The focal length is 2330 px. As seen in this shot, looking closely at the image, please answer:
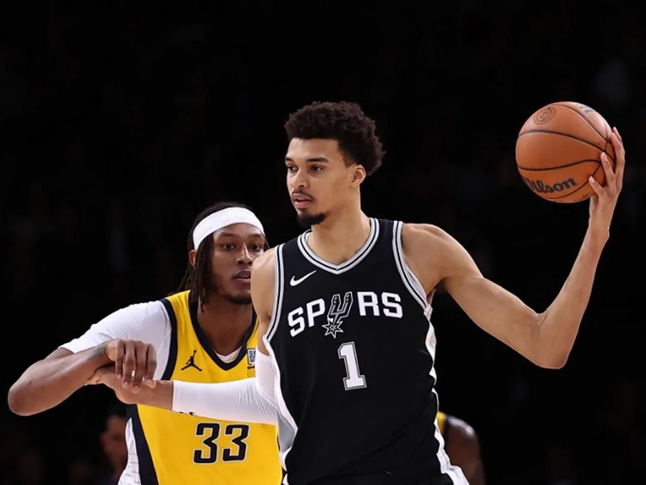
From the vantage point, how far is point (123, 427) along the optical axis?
13.4 metres

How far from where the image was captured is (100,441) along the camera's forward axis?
607 inches

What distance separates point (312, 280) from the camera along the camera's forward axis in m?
8.30

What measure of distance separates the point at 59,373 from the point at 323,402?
117cm

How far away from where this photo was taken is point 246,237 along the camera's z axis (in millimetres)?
10375

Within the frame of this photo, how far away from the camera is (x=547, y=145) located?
26.8 ft

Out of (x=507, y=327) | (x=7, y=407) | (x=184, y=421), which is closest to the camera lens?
(x=507, y=327)

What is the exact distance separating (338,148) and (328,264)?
423 mm

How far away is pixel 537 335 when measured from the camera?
7754 millimetres

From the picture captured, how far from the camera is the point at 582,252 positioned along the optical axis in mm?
7625

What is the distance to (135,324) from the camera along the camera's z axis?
9.78 m

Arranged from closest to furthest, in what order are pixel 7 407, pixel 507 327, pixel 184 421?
pixel 507 327
pixel 184 421
pixel 7 407

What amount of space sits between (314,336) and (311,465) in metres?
0.45

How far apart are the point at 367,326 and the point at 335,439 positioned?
0.40 metres

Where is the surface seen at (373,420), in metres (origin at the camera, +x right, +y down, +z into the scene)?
(0.17, 0.60, 7.89)

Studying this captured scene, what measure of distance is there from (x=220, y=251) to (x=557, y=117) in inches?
98.0

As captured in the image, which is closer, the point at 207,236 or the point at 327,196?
the point at 327,196

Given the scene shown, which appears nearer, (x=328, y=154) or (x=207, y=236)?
(x=328, y=154)

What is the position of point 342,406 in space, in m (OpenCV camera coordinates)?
(0.07, 0.56, 7.94)

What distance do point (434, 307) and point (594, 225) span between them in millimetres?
9273

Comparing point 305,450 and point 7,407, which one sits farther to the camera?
point 7,407

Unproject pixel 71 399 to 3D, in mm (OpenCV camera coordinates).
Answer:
(-1794, 1119, 16609)

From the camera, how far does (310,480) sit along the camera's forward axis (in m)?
7.98
